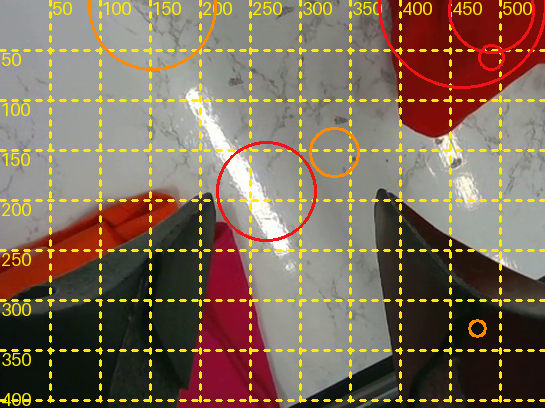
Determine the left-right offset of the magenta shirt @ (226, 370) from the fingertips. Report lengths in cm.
Left by 5.0 centimetres
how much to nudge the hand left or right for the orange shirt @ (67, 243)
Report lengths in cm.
Left by 16.8 centimetres
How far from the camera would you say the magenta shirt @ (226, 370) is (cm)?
Approximately 33.6 centimetres
